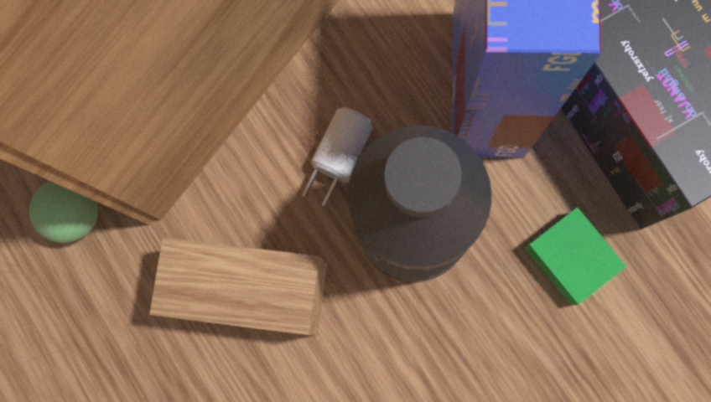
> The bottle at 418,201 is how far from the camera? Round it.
30 centimeters.
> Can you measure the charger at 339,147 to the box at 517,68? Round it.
15 centimeters.
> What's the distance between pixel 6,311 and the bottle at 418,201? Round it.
28 centimeters.
